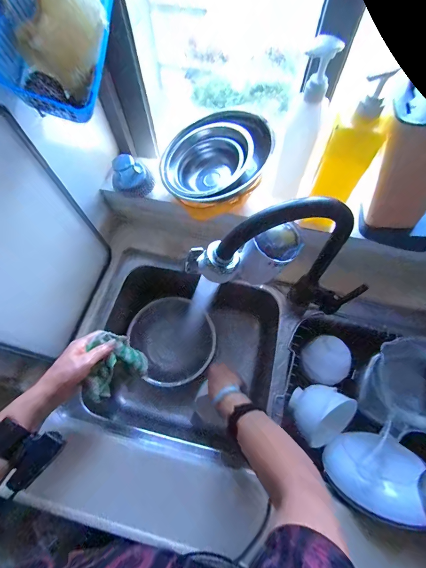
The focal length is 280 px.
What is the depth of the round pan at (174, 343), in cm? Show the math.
Edges: (171, 296), (171, 387)
Real size: about 23.8 cm
Apparent size = 387 - 296 = 91 px
Distance = focal length * real size / apparent size = 280 * 23.8 / 91 = 73.2 cm
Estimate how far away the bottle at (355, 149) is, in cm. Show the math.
Edges: (382, 72), (321, 231)
Real size: about 28.3 cm
Apparent size = sqrt((382 - 321)^2 + (231 - 72)^2) = 170 px
Distance = focal length * real size / apparent size = 280 * 28.3 / 170 = 46.6 cm
